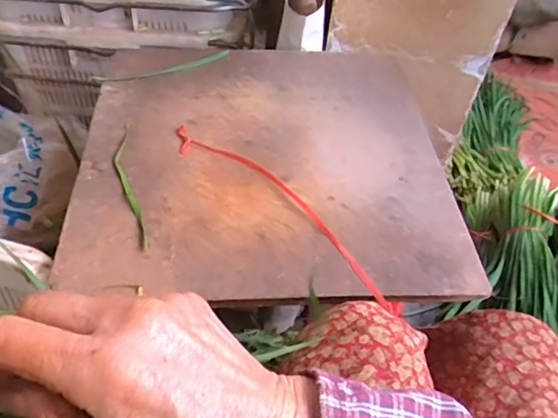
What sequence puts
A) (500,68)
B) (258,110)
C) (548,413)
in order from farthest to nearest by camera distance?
(500,68) > (258,110) > (548,413)

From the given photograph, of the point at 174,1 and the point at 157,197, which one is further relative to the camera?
the point at 174,1

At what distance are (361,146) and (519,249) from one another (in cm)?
41.2

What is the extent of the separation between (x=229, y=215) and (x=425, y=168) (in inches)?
9.58

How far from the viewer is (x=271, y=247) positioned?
522 millimetres

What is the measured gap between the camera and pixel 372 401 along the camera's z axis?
222mm

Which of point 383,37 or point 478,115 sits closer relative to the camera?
point 383,37

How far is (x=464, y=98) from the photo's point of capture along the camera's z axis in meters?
0.860

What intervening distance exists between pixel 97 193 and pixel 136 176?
0.149 feet

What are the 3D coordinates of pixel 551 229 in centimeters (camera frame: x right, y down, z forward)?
(48.9, 3.8, 92.3)

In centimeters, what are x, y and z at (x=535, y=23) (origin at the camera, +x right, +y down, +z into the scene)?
(66.9, -48.3, 133.9)

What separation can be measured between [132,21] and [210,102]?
0.929 ft

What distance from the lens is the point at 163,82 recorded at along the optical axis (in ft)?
2.286

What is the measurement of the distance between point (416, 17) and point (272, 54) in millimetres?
228

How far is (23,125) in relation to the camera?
79.3 cm

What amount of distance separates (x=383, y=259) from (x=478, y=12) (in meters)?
0.434

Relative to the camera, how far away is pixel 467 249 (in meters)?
0.543

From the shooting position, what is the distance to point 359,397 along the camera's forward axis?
0.221m

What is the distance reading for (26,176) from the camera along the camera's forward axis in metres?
0.784

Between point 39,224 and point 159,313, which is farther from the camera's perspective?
point 39,224

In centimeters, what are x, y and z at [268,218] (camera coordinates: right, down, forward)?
(-1.1, 1.0, 54.7)

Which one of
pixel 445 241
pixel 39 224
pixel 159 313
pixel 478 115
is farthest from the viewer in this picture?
pixel 478 115

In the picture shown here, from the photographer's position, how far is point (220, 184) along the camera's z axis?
0.574 meters
